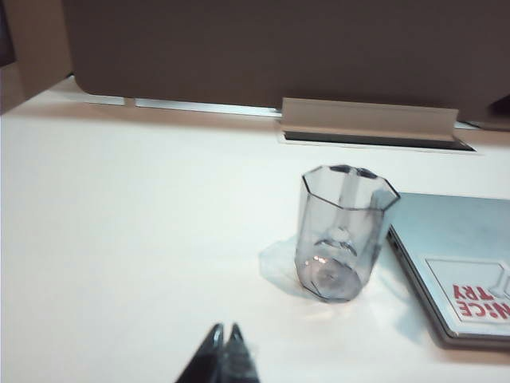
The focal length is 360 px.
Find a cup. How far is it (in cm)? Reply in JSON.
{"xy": [344, 231], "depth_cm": 28.7}
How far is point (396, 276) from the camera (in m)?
0.365
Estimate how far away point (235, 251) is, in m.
0.378
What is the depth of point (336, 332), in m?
0.298
